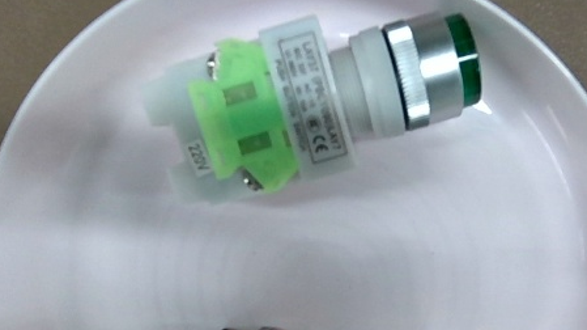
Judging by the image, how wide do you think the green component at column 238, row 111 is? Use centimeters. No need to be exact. 2 centimeters.
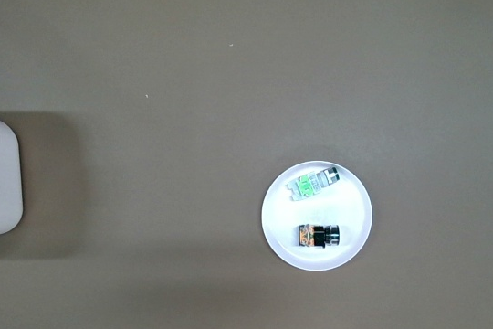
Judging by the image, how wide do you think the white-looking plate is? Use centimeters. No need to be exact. 18 centimeters.
